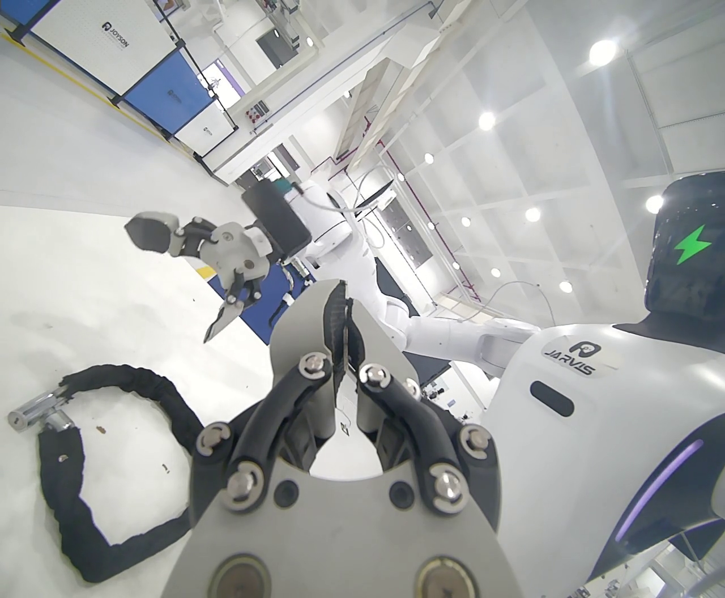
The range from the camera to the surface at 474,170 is 472.5 cm.
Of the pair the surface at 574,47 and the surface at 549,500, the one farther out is the surface at 574,47.
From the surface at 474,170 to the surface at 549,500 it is 552.2 cm.
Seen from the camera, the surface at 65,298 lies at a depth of 32.9 cm.
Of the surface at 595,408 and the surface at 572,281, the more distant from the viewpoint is the surface at 572,281.
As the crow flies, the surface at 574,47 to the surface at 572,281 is 320.7 cm.
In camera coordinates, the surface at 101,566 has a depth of 17.4 cm.
